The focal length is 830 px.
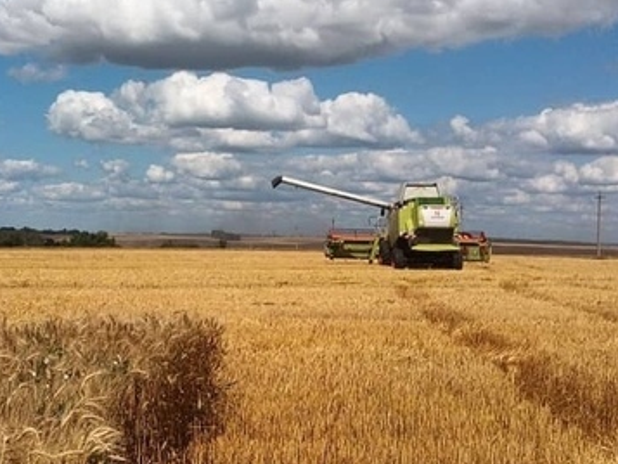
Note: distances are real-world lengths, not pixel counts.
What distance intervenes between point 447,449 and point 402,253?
34.4 meters

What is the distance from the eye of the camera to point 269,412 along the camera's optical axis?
779cm

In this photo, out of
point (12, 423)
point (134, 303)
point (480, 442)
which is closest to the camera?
point (12, 423)

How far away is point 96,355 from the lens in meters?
6.25

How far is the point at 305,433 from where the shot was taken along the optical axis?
7052mm

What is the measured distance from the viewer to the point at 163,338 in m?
7.43

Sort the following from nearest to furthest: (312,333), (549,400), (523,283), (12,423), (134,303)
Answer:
(12,423) < (549,400) < (312,333) < (134,303) < (523,283)

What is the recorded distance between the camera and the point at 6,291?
77.2 ft

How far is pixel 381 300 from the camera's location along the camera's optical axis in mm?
21618

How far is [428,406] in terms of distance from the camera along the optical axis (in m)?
8.35

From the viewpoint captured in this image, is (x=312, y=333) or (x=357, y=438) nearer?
(x=357, y=438)

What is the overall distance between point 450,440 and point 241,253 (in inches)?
2457

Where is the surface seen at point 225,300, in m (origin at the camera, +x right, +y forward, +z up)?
(-2.20, 21.78, -1.82)

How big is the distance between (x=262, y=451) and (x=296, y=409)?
186 cm

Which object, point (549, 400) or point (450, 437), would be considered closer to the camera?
point (450, 437)

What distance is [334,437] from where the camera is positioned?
6.99 meters

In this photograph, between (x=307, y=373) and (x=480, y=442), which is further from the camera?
(x=307, y=373)

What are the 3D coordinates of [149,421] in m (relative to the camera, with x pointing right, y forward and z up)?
(-1.15, 5.86, -1.37)

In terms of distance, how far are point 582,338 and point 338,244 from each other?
40.1m

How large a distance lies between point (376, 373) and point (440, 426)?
8.45 feet

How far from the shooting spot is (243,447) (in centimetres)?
634

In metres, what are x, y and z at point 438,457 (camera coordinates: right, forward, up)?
(0.98, 6.34, -1.73)

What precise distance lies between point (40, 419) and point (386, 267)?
3880 cm
